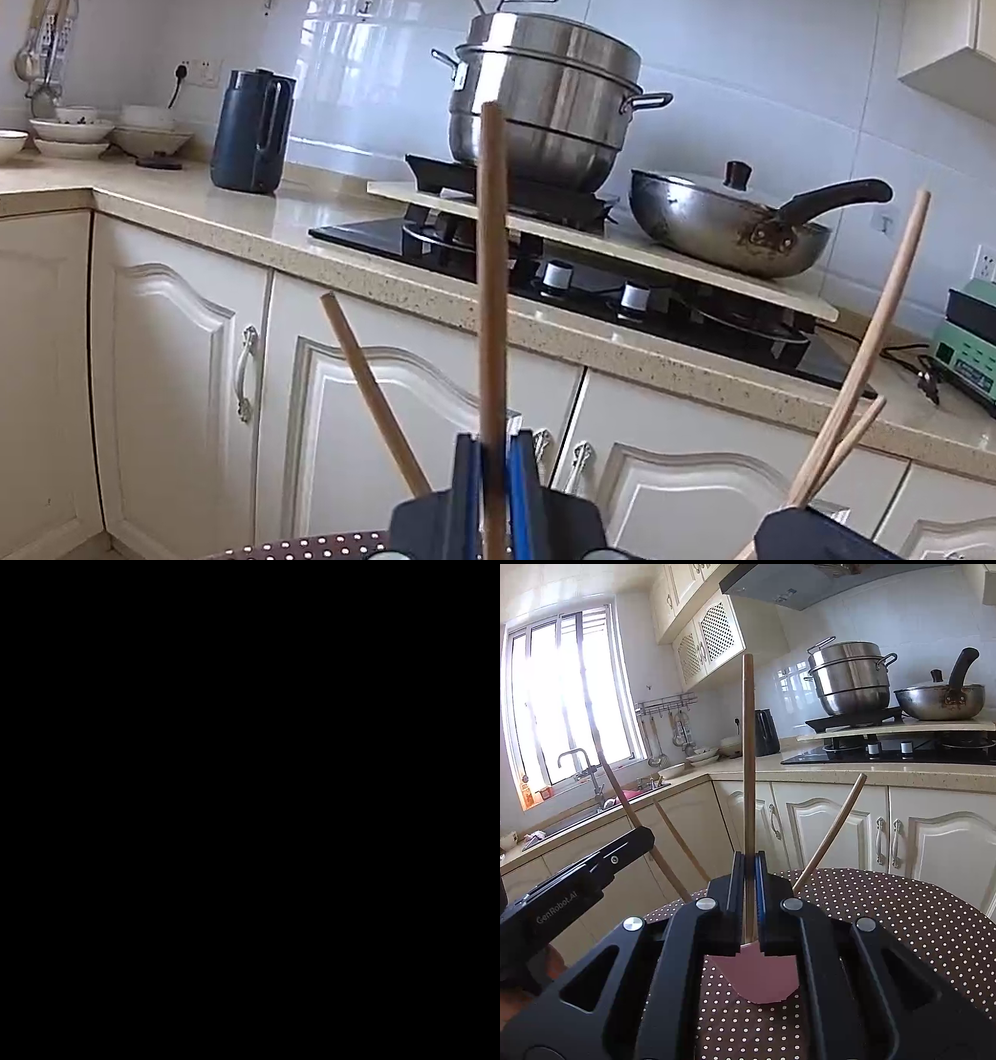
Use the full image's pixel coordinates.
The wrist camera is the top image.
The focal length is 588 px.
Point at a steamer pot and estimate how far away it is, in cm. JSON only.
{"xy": [546, 95], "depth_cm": 77.6}
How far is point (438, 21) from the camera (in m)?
1.18
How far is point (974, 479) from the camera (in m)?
0.50
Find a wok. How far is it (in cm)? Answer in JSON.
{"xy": [731, 227], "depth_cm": 69.5}
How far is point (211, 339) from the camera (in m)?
0.77
